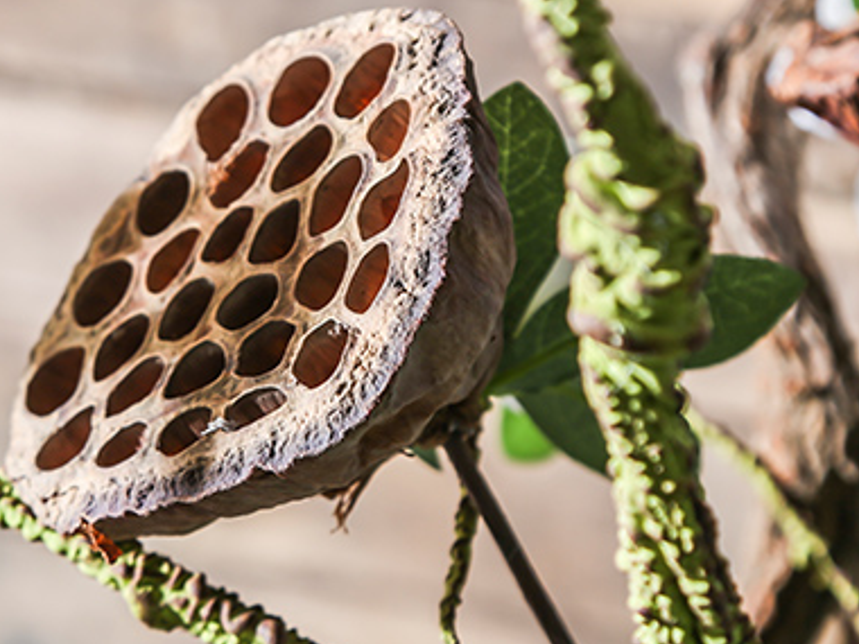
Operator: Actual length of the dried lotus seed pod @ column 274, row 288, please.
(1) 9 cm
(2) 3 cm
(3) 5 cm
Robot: 1
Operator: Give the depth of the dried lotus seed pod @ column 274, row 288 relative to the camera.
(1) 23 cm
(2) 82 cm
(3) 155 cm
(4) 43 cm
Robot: 1
